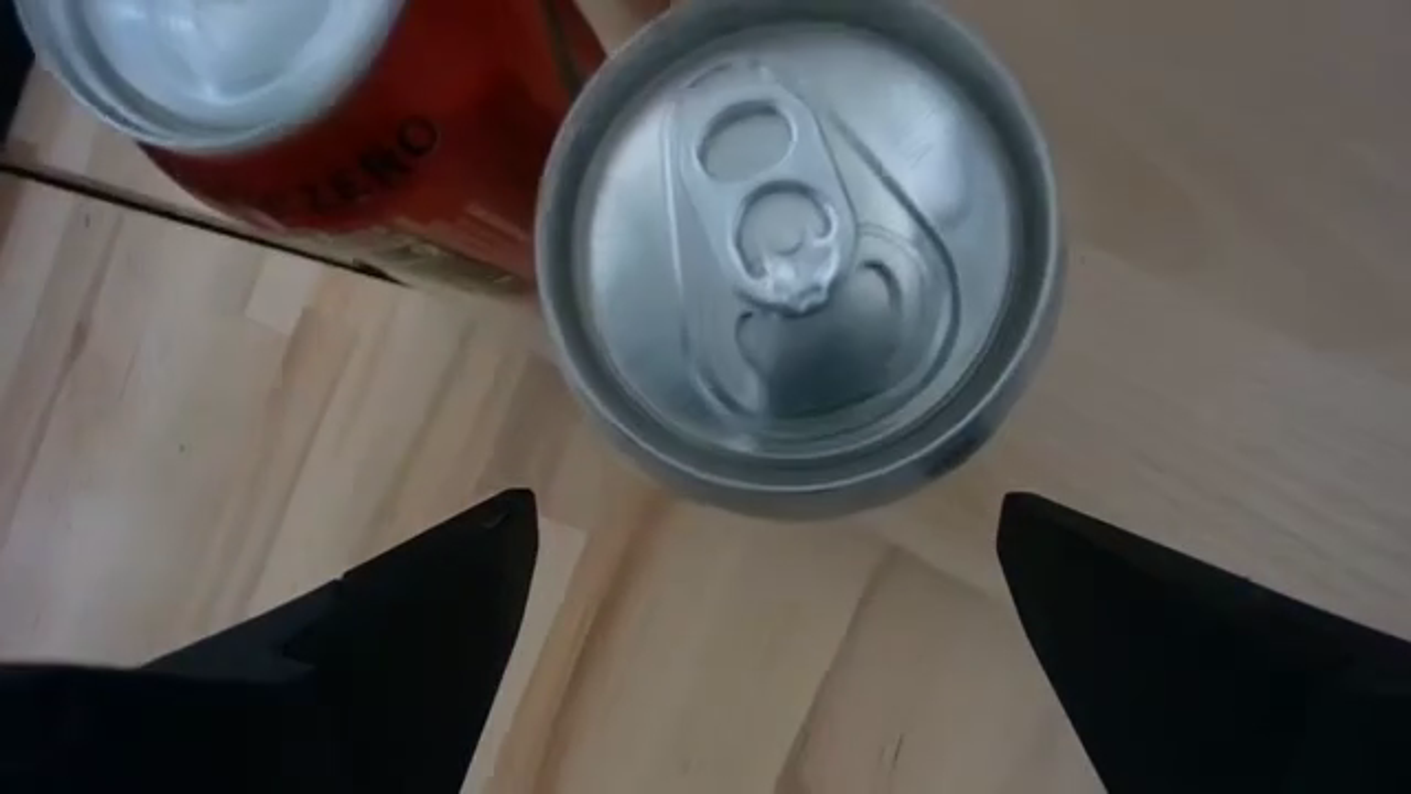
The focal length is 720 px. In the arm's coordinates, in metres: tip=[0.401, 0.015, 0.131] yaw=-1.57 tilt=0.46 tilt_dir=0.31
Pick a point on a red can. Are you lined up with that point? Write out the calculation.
Red can: pixel (349, 120)
Where the gripper would land: (800, 497)
Offset right in the picture ≈ -0.049 m
Offset up in the picture ≈ 0.052 m
Picture right, in the arm's axes = (cos(yaw), sin(yaw)) = (cos(-1.57), sin(-1.57)) = (0.001, -1.000)
Picture up, in the arm's axes = (-sin(yaw), cos(yaw)) = (1.000, 0.001)
Move = offset right * picture right + offset up * picture up = -0.049 * (0.001, -1.000) + 0.052 * (1.000, 0.001) = (0.052, 0.049) m
New position = tip + move = (0.401, 0.015) + (0.052, 0.049) = (0.453, 0.064) m
Distance to move = sqrt(0.052^2 + 0.049^2) = 0.071 m
Lined up (within 0.02 m)? 0.071 >= 0.02, so no
